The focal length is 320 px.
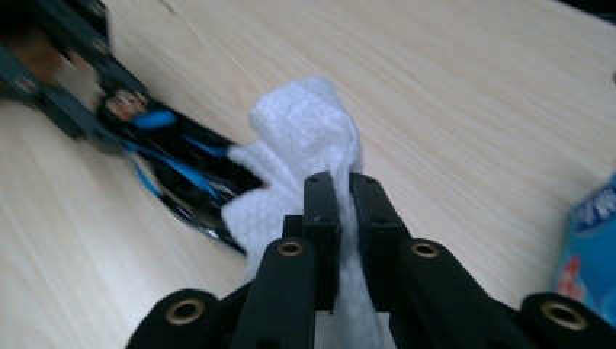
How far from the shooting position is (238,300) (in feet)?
0.21

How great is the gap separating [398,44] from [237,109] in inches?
6.48

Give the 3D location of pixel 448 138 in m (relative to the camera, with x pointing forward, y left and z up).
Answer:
(0.231, -0.103, 0.026)

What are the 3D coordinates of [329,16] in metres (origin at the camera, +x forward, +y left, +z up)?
(0.315, -0.021, 0.158)

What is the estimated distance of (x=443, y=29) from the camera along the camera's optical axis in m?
0.31

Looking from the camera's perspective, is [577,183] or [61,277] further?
[577,183]

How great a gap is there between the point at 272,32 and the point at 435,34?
0.16 meters

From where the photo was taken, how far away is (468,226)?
0.631ft

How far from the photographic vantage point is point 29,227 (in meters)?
0.18

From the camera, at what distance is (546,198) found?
0.21m

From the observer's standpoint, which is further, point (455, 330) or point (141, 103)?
point (141, 103)

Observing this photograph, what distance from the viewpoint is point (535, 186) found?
0.21m

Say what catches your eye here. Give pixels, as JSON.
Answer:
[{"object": "white wipe", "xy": [305, 137]}]

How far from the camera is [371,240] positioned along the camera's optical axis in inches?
2.94

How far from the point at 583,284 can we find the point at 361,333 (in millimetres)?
129

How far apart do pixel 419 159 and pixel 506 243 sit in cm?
7.4

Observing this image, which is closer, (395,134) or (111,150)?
(111,150)

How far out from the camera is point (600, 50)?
30.1 centimetres
